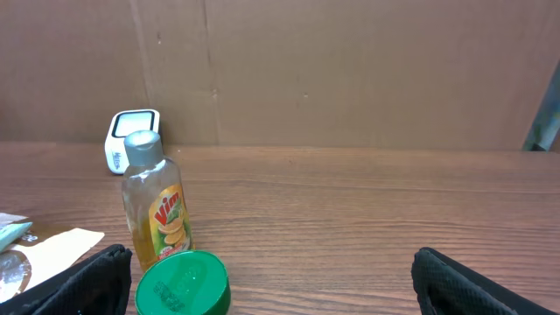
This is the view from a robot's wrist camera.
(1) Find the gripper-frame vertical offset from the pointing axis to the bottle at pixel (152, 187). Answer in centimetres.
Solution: down 6
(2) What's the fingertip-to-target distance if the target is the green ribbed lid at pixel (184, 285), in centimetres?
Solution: 14
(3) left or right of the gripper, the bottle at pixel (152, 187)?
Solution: left
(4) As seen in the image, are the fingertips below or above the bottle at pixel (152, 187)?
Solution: below
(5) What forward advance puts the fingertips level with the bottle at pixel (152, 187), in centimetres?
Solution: 15
